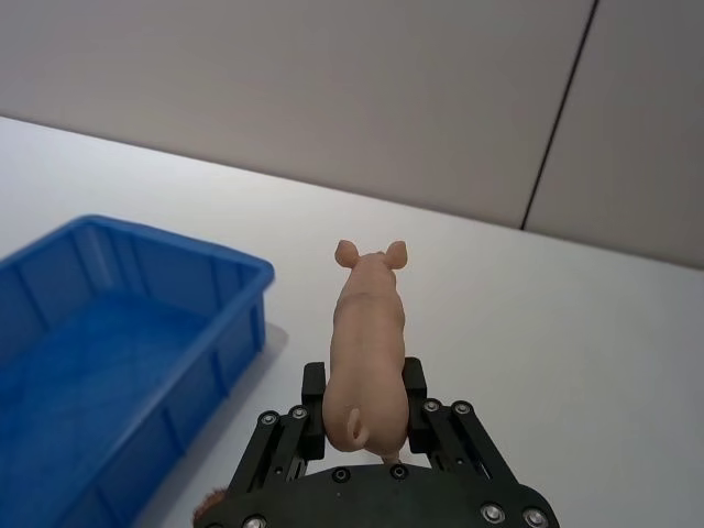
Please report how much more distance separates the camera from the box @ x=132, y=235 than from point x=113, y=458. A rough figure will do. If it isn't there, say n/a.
about 15 cm

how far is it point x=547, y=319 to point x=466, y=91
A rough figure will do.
about 25 cm

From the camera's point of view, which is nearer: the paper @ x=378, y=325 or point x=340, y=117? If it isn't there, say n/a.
n/a

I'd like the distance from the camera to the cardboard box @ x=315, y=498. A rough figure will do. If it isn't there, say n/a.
n/a

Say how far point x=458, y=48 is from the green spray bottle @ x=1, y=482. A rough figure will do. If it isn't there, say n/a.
n/a

